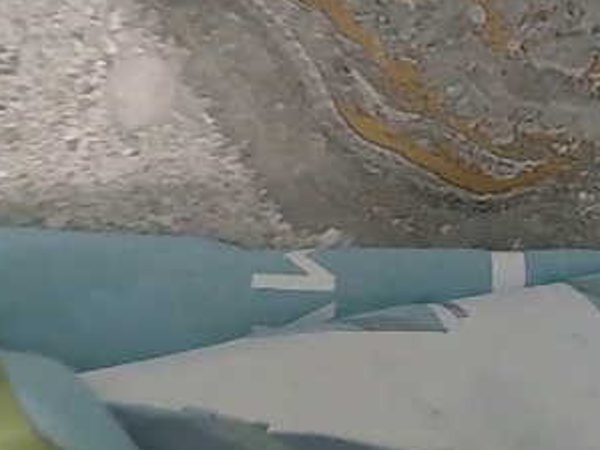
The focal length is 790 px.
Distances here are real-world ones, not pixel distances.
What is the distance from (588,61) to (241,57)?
0.052m

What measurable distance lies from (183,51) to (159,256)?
0.109ft

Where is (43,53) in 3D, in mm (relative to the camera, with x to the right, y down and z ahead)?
(-44, -29, 132)

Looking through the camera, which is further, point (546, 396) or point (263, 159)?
point (263, 159)

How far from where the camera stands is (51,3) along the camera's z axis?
0.433ft

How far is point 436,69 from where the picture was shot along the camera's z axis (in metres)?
0.119

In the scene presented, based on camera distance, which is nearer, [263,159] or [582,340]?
[582,340]

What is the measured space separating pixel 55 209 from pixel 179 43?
35 mm

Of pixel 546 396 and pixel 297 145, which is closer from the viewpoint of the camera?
pixel 546 396

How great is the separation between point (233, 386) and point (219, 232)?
3.1 centimetres

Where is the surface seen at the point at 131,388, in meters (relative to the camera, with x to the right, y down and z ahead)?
(-0.023, 0.022, 0.104)

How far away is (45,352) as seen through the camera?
0.125m

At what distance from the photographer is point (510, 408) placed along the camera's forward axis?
0.100 metres

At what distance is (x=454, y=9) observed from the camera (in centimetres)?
11.8

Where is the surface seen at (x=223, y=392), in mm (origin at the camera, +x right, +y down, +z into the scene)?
(-10, 22, 102)

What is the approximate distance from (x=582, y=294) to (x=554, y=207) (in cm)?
1.5

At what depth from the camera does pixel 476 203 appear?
11.7cm

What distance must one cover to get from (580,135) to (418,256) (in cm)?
2.9

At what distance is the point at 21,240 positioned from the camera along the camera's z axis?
127 mm

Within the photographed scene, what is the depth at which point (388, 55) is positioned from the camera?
0.120 m

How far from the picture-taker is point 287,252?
0.122 m
